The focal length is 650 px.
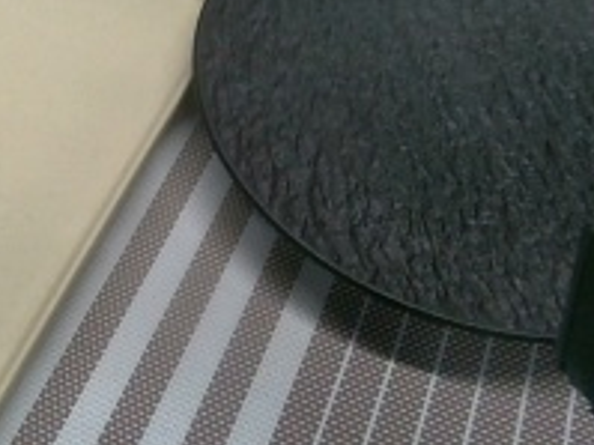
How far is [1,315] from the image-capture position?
195mm

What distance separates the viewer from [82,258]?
20.0cm

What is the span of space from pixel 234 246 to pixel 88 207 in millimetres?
53

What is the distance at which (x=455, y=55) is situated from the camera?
26.2cm

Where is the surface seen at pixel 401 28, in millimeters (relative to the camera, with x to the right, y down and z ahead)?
(40, -77, 265)

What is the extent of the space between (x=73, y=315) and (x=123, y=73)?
10.2 cm

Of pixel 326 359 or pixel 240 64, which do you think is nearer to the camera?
pixel 326 359

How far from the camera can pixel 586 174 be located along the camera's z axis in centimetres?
24.0

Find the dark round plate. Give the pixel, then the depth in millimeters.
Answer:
[502,82], 258 millimeters

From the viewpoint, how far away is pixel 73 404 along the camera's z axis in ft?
0.61

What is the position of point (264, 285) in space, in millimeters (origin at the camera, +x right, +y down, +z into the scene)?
(-11, 20, 214)

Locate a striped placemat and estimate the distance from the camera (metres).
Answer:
(264, 395), 0.197 metres

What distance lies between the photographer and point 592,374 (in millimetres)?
97

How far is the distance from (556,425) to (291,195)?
101 mm

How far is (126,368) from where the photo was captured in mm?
195

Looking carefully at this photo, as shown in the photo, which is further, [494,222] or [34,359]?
[494,222]

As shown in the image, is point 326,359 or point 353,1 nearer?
point 326,359

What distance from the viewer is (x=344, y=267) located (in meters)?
0.20

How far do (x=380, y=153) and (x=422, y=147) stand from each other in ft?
0.05
